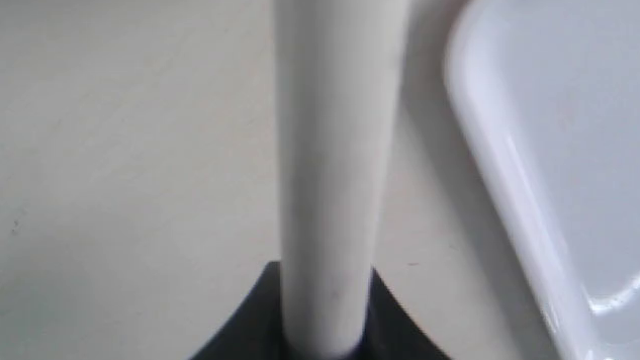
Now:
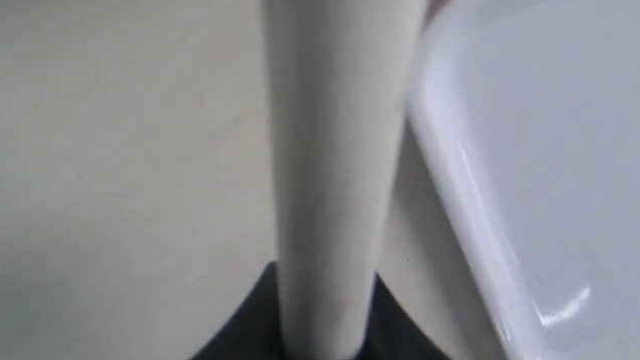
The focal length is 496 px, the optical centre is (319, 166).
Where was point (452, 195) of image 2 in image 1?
[497, 183]
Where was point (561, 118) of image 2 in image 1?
[609, 102]
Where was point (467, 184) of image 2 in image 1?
[513, 171]
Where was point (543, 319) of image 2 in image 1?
[594, 308]
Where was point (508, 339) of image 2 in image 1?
[558, 329]
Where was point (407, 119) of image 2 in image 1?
[450, 107]
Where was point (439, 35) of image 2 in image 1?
[481, 22]
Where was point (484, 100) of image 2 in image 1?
[529, 86]
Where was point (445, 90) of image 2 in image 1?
[488, 76]
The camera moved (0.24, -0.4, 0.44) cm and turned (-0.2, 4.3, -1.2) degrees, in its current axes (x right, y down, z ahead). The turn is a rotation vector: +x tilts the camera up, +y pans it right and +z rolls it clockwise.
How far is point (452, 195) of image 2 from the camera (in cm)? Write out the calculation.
Match in image 1: (497, 183)
Lens distortion: small
With the camera's turn undone = (497, 183) rotated by (0.2, -4.3, 1.2) degrees = (456, 184)
Shift in y = 184 - 195 = -11 px
Pixels from centre = 184 - 166 = 18 px
Depth = (focal length * move down - pixels from centre * move ahead) / shift = (496 * (-0.4) - 18 * 0.44) / (-11) = (-198.4 - 7.92) / (-11) = -206.32 / (-11) = 18.8 cm
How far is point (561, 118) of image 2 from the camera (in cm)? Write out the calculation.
Match in image 1: (609, 102)
Lens distortion: small
With the camera's turn undone = (609, 102) rotated by (0.2, -4.3, 1.2) degrees = (562, 108)
Shift in y = 108 - 118 = -10 px
Pixels from centre = 108 - 166 = -58 px
Depth = (focal length * move down - pixels from centre * move ahead) / shift = (496 * (-0.4) - (-58) * 0.44) / (-10) = (-198.4 - (-25.52)) / (-10) = -172.88 / (-10) = 17.3 cm
